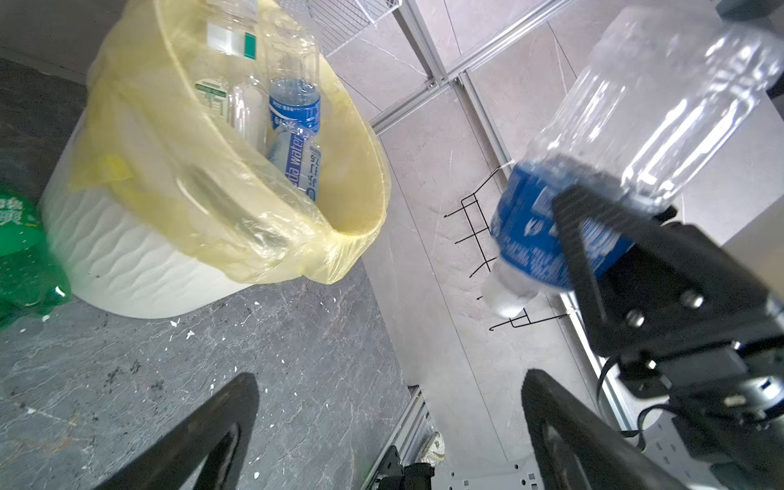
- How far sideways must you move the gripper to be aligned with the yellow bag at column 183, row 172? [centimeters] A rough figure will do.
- 13 centimeters left, roughly.
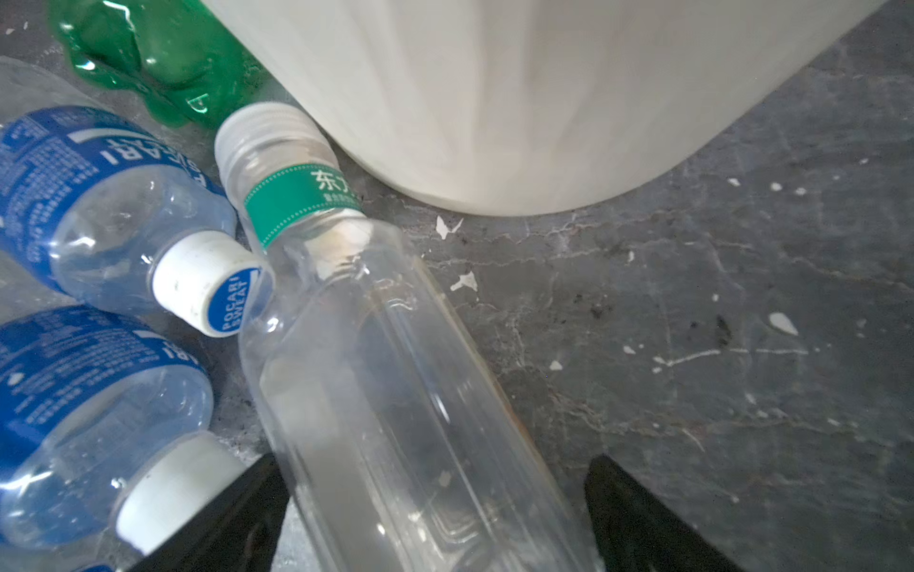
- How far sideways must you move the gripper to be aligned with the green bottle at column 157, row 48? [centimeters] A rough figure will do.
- 10 centimeters left, roughly.
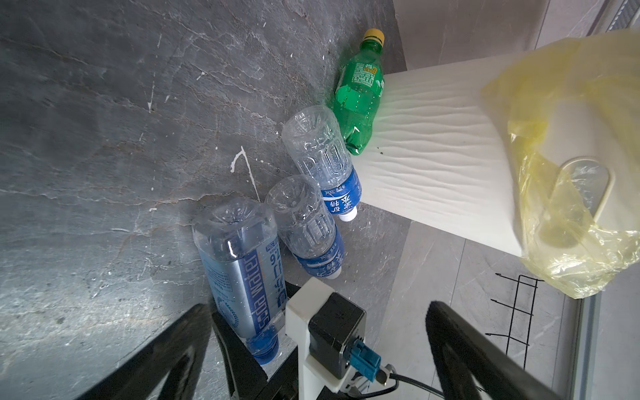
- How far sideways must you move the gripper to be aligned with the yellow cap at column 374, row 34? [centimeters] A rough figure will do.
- 8 centimeters right, roughly.
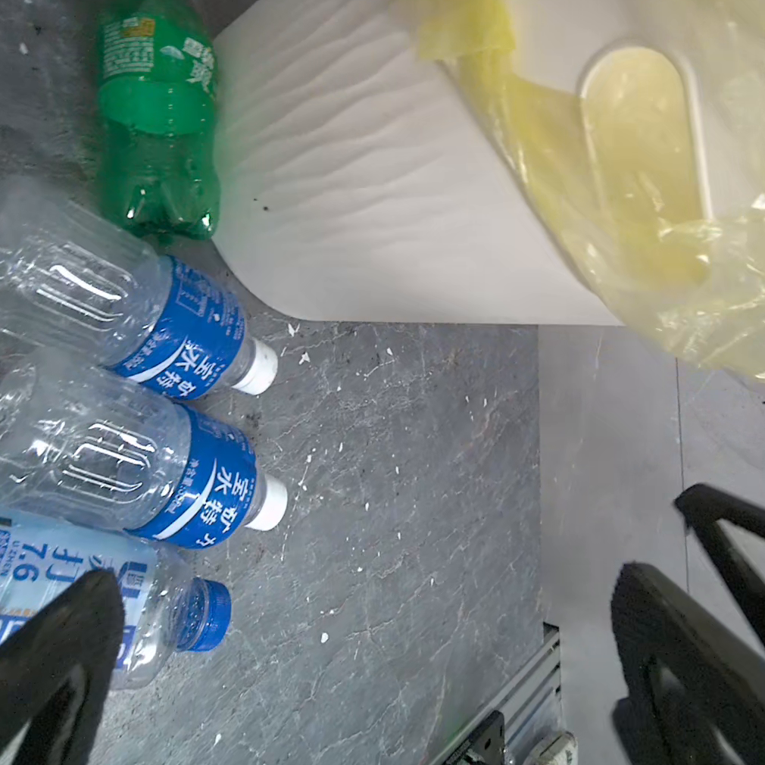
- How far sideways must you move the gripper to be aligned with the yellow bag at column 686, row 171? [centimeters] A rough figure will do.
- 10 centimeters right, roughly.
